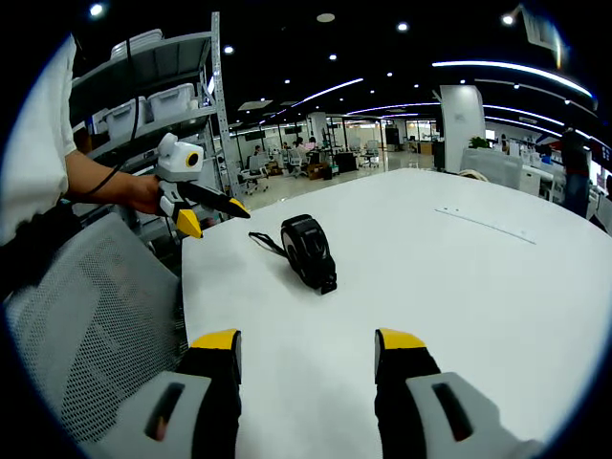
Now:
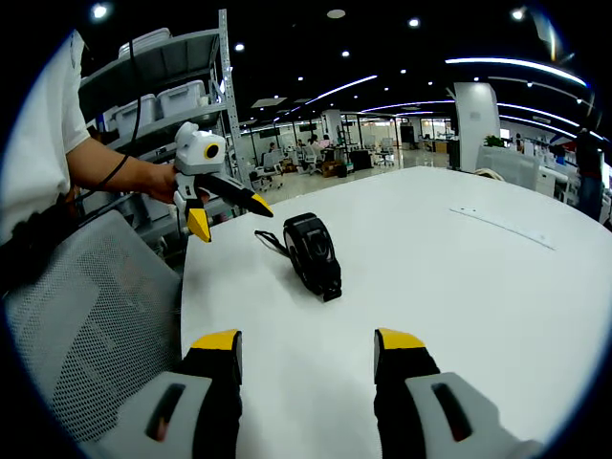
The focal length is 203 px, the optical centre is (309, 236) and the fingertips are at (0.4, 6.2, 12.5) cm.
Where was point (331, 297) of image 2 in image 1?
[327, 290]
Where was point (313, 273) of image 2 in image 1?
[311, 269]
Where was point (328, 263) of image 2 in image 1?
[323, 259]
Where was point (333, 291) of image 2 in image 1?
[329, 284]
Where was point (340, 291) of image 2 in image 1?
[336, 284]
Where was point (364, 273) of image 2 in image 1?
[358, 271]
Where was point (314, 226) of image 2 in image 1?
[310, 226]
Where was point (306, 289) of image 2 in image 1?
[304, 284]
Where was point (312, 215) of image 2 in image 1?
[308, 216]
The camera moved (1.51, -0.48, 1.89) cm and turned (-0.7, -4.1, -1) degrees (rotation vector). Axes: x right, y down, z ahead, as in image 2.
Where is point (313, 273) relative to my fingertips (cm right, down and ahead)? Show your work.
Same point in image 1: (311, 269)
Lens distortion: small
Corrected for the turn = (311, 269) rotated by (0.7, 4.1, 1) degrees = (325, 267)
Disparity in x = 325 - 313 = 12 px
Pixels from centre = 325 - 309 = 16 px
Depth = (focal length * move right - pixels from centre * move ahead) / disparity = (203 * 1.51 - 16 * 1.89) / 12 = (306.53 - 30.24) / 12 = 276.29 / 12 = 23.0 cm
Right of the camera = (x - centre x) * depth / focal length = (313 - 309) * 23.0 / 203 = 0.5 cm
Down from the camera = (y - centre y) * depth / focal length = (273 - 236) * 23.0 / 203 = 4.2 cm
From the fingertips = (right, down, depth) - fingertips = (0.5, 4.2, 23.0) - (0.4, 6.2, 12.5) = (0.1, -2.0, 10.5) cm
Between the fingers? no
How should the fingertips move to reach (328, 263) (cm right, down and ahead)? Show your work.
Same point in image 1: (323, 259)
Lens distortion: too large to triangulate
Depth ~ 23.3 cm
Right of the camera = (x - centre x) * depth / focal length = (328 - 309) * 23.3 / 203 = 2.2 cm
Down from the camera = (y - centre y) * depth / focal length = (263 - 236) * 23.3 / 203 = 3.1 cm
From the fingertips = (right, down, depth) - fingertips = (2.2, 3.1, 23.3) - (0.4, 6.2, 12.5) = (1.8, -3.1, 10.8) cm
Between the fingers? no
